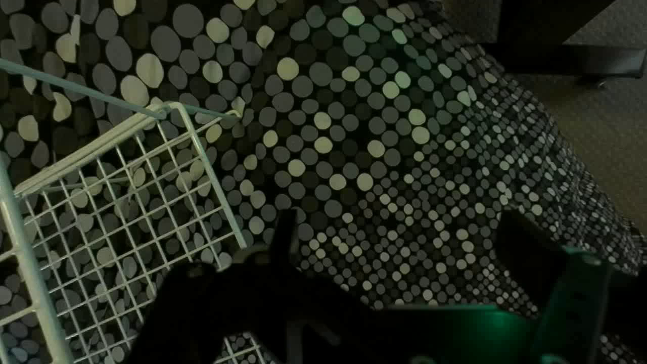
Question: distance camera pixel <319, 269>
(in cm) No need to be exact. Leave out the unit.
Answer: 50

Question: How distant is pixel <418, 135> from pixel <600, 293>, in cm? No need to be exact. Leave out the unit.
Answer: 39

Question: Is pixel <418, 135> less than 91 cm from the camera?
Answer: Yes.

